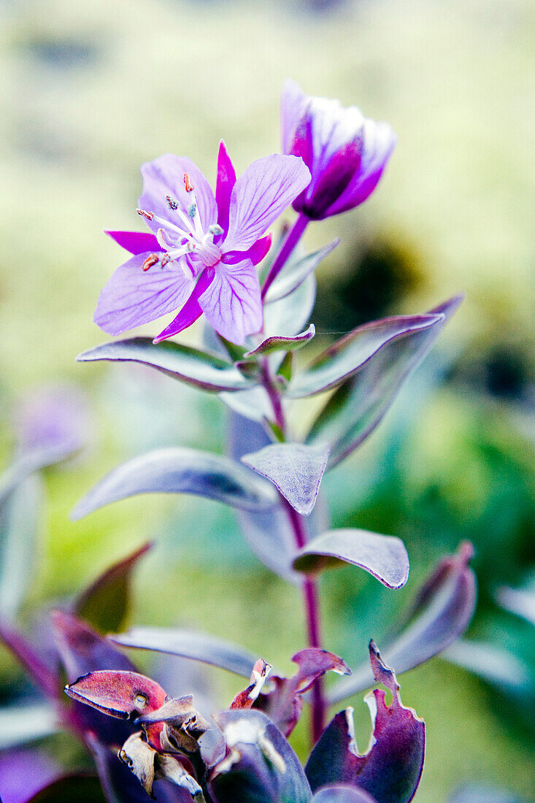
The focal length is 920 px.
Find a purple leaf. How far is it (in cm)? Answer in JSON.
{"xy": [181, 480], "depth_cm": 17.7}
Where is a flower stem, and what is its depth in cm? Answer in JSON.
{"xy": [311, 621], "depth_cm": 19.7}
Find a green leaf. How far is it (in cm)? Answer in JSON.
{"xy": [173, 363], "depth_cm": 16.8}
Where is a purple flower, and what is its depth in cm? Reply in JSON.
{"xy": [200, 246], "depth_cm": 16.5}
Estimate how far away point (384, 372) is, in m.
0.187
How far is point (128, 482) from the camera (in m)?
0.172
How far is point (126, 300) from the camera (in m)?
0.161
